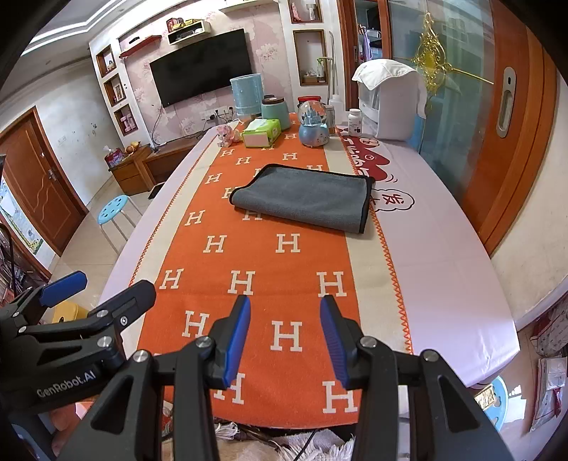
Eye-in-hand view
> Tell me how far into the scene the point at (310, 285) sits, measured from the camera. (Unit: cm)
34.0 centimetres
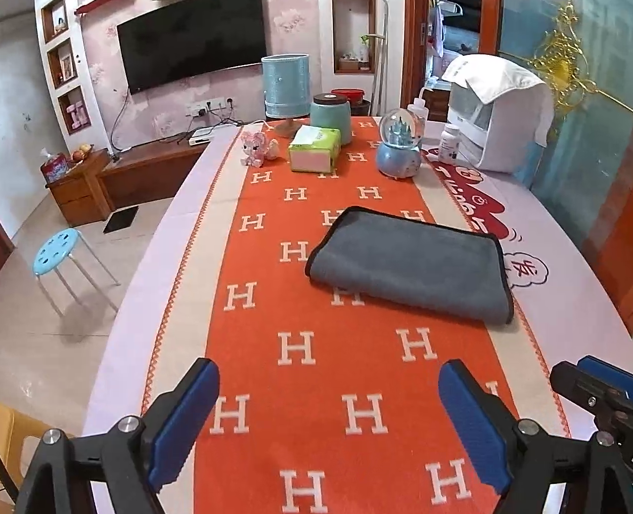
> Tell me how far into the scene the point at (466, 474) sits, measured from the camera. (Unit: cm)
22.7 centimetres
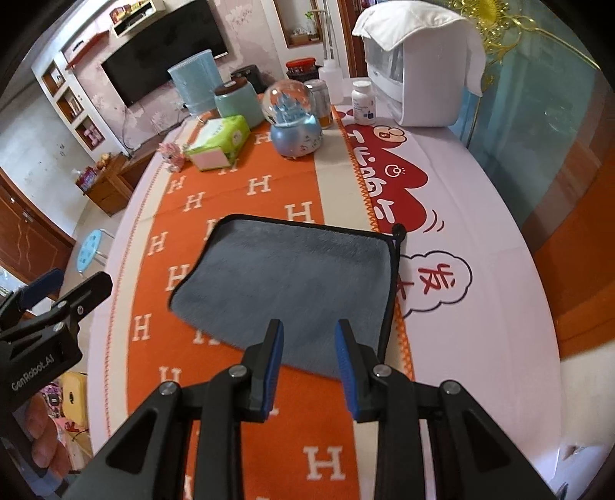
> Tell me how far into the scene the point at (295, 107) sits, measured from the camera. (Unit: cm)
35.1 centimetres
